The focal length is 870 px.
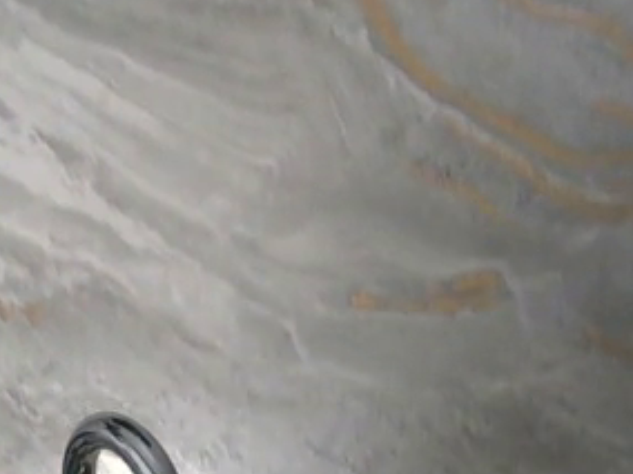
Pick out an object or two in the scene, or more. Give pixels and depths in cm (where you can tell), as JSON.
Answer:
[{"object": "padlock", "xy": [117, 461]}, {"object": "desk", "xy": [449, 237], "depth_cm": 13.7}]

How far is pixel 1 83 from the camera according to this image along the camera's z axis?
0.169 meters

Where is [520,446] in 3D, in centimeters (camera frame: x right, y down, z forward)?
(2.9, 3.0, 13.3)

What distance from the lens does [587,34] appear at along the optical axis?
0.130 metres

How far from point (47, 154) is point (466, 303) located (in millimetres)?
84

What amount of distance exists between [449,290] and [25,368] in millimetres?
84

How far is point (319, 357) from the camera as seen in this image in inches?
5.68

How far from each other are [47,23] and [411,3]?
2.83 inches

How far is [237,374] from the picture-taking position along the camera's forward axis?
150 mm

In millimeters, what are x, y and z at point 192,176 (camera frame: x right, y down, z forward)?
(-22, -11, 153)

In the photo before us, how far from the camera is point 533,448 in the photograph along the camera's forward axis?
0.435ft

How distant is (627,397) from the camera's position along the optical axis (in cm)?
12.8

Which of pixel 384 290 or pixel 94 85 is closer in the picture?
pixel 384 290

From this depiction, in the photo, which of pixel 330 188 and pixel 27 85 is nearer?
pixel 330 188

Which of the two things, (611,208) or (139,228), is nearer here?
(611,208)

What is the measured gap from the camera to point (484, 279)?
0.135 meters

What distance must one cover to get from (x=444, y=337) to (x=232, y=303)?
36 millimetres

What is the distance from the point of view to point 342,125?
0.469ft
